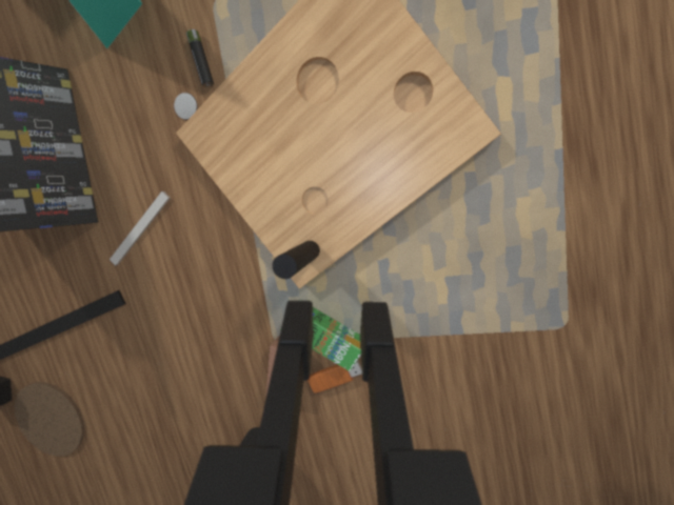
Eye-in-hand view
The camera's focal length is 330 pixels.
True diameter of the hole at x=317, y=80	35 millimeters
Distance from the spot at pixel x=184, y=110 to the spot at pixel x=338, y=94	146 millimeters
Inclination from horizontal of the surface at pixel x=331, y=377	2 deg
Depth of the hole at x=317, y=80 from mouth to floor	5 millimeters
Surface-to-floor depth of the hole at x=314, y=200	3 millimeters
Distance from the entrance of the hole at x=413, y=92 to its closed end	8 millimeters
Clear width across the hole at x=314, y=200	23 millimeters
